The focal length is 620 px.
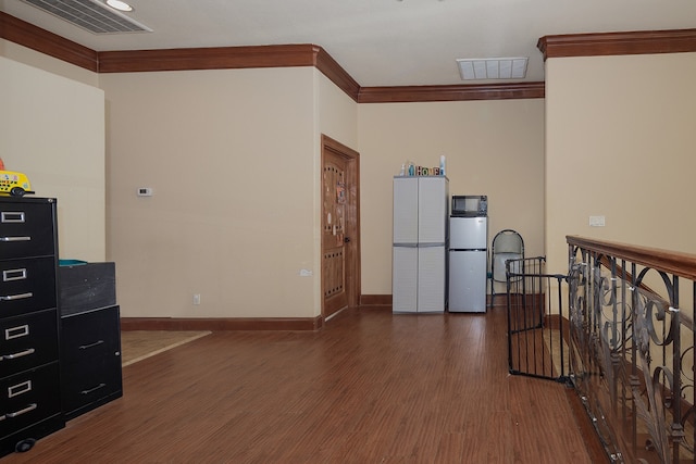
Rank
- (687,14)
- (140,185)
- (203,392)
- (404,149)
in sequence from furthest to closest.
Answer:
(404,149)
(140,185)
(687,14)
(203,392)

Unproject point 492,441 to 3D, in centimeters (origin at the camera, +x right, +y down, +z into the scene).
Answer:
(79, 114, 338)

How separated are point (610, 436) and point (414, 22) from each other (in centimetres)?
406

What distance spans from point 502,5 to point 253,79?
2.72 m

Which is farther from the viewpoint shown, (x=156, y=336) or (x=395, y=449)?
(x=156, y=336)

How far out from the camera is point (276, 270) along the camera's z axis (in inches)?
262

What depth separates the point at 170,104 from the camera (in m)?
6.76

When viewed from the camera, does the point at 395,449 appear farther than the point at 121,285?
No

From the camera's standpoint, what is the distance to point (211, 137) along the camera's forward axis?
22.0 feet

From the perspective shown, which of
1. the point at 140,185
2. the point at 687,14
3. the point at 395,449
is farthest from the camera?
the point at 140,185

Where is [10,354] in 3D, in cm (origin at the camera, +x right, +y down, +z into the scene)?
(-179, 65, 328)

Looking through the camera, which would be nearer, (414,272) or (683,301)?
(683,301)

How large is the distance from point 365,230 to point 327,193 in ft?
4.65

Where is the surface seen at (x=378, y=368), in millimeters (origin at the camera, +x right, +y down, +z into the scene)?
(251, 1109, 5016)

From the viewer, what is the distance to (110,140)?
6.83 metres

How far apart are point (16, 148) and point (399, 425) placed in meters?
3.31

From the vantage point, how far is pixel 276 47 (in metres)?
6.54

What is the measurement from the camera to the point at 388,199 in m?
8.57

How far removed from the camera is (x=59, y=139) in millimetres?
4703

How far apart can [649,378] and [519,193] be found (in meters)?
6.30

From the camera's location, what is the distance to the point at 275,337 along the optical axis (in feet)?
20.7

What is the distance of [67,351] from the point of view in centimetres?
374

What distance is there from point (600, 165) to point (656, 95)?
89cm
